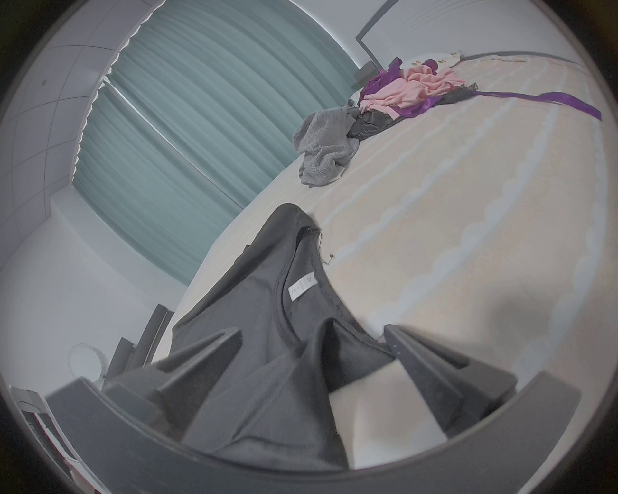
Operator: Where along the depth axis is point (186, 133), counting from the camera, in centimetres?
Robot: 111.4cm
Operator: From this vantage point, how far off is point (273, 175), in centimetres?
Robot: 145.9cm
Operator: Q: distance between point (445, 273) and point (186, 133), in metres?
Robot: 1.886m
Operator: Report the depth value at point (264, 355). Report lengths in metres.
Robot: 0.141m
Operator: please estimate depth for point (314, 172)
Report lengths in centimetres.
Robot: 29.8cm
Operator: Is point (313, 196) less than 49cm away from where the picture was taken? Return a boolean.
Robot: true
